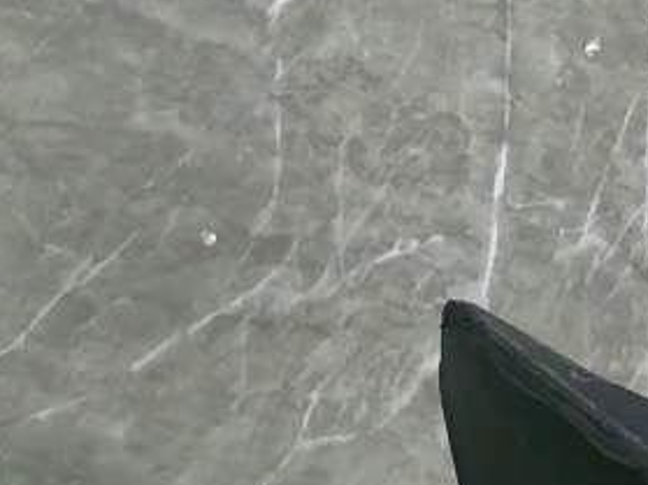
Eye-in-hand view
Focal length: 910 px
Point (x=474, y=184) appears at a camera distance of forty-seven centimetres.
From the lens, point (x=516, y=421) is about twelve centimetres away.
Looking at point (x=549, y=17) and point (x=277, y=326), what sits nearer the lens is point (x=277, y=326).
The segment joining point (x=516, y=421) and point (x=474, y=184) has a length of thirty-six centimetres.
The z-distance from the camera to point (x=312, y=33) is forty-four centimetres.
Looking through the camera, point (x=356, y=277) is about forty-three centimetres away.
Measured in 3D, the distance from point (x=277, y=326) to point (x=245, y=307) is two centimetres.
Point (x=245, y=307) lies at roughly forty centimetres from the camera.
